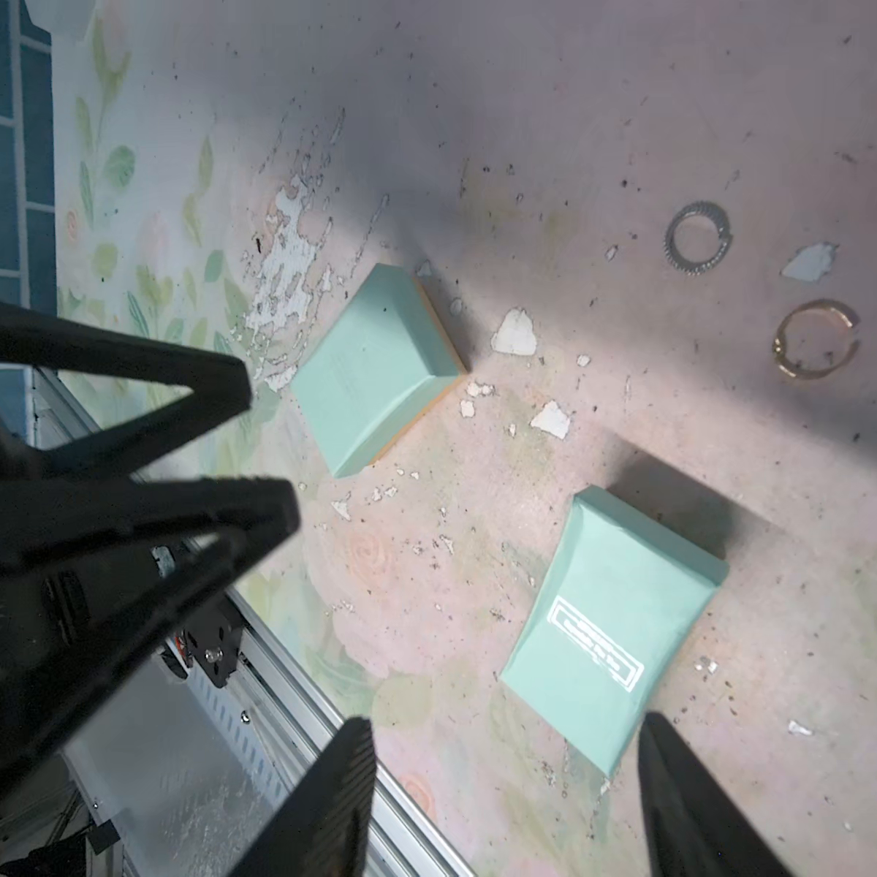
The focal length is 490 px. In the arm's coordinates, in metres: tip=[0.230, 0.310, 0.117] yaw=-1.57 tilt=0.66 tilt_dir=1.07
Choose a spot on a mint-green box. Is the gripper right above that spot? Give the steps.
Mint-green box: pixel (628, 582)
Going straight down, the gripper lands at: (628, 592)
Error right in the image ~ 0.000 m
Error up in the image ~ 0.003 m
Image right, in the arm's axes = (cos(yaw), sin(yaw)) = (cos(-1.57), sin(-1.57)) = (0.001, -1.000)
Image up, in the arm's axes = (-sin(yaw), cos(yaw)) = (1.000, 0.001)
Move = error right * image right + error up * image up = 0.000 * (0.001, -1.000) + 0.003 * (1.000, 0.001) = (0.003, 0.000) m
New position = tip + move = (0.230, 0.310) + (0.003, 0.000) = (0.233, 0.310) m
Length of the move = sqrt(0.003**2 + 0.000**2) = 0.003 m
Lined up (within 0.02 m)? 0.003 < 0.02, so yes
